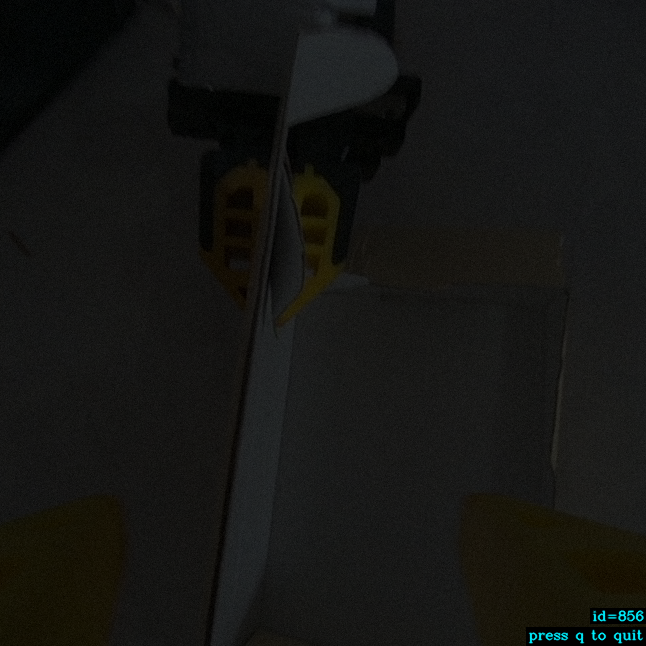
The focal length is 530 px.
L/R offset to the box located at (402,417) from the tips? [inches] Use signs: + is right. 2.7
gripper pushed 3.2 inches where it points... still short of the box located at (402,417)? yes
